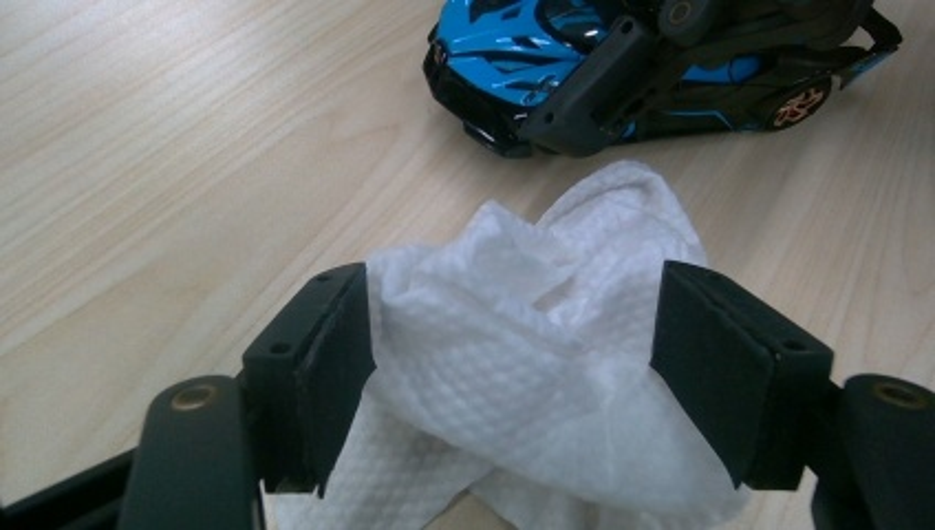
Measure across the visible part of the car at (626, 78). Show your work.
True size ~ 14.4 cm
Edges: (426, 78), (854, 78)
Size in the image = 854 - 426 = 428 px
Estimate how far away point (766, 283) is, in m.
0.147
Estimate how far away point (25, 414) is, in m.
0.120
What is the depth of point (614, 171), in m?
0.131
